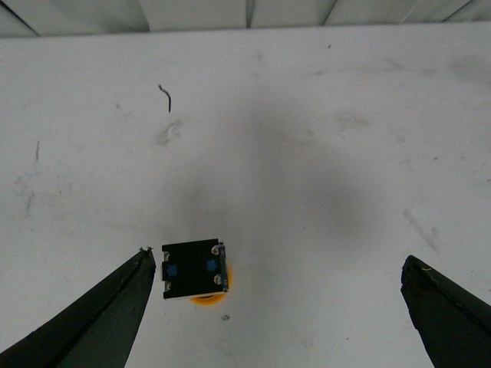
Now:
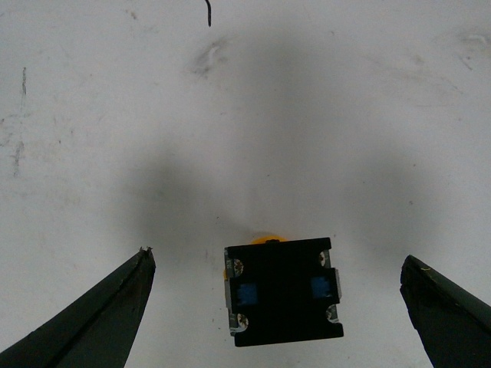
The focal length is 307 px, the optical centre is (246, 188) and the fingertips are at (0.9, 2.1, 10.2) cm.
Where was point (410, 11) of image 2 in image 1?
[304, 101]
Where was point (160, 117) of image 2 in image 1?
[133, 174]
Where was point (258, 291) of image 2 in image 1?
[177, 268]
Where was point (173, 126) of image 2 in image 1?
[141, 179]
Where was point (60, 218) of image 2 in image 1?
[58, 245]
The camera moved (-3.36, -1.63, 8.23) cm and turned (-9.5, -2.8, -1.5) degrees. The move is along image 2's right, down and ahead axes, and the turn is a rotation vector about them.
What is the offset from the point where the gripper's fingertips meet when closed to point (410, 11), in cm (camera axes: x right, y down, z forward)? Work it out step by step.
Match in image 1: (304, 101)
Lens distortion: small
Corrected for the turn = (304, 101) rotated by (9.5, 2.8, 1.5) degrees = (327, 43)
Disparity in x = 327 - 410 = -83 px
Pixels from centre = 327 - 246 = 81 px
Depth = (focal length * move right - pixels from centre * move ahead) / disparity = (307 * (-3.36) - 81 * 8.23) / (-83) = (-1031.52 - 666.63) / (-83) = -1698.15 / (-83) = 20.5 cm
Right of the camera: about 11.1 cm
Down from the camera: about -11.9 cm
Offset = (right, down, depth) - fingertips = (11.1, -11.9, 20.5) - (0.9, 2.1, 10.2) = (10.2, -14.0, 10.3) cm
Is that point where the fingertips would close? no
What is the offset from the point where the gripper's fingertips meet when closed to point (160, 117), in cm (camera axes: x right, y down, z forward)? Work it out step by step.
Match in image 1: (133, 174)
Lens distortion: small, but the parallax is too slight for a reliable depth
Estimated depth: about 18.8 cm
Right of the camera = (x - centre x) * depth / focal length = (160 - 246) * 18.8 / 307 = -5.3 cm
Down from the camera = (y - centre y) * depth / focal length = (117 - 188) * 18.8 / 307 = -4.3 cm
Offset = (right, down, depth) - fingertips = (-5.3, -4.3, 18.8) - (0.9, 2.1, 10.2) = (-6.2, -6.4, 8.6) cm
Is that point where the fingertips would close? no
